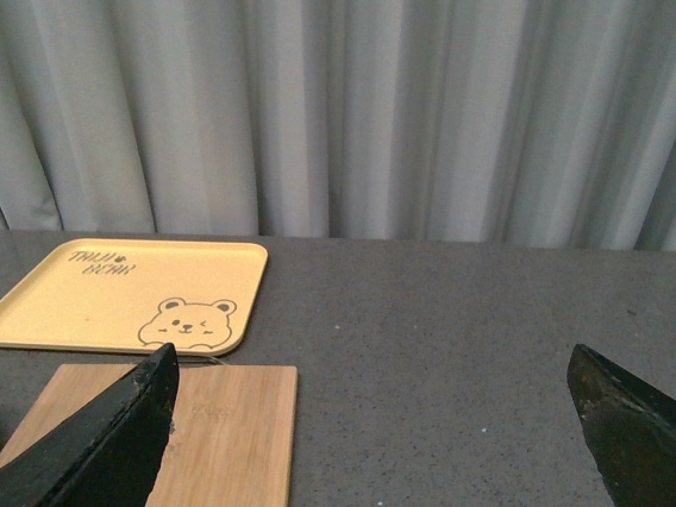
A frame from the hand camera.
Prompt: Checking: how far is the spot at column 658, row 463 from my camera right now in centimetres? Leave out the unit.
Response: 7.8

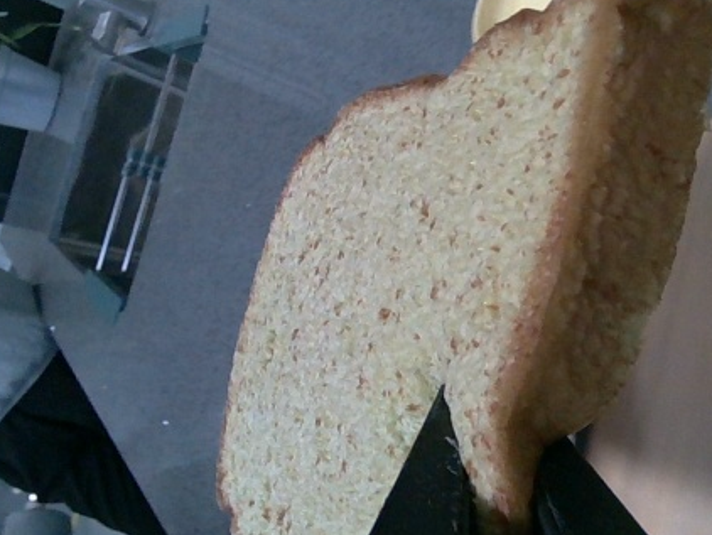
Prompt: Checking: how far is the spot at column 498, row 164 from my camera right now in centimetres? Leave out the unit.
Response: 9.3

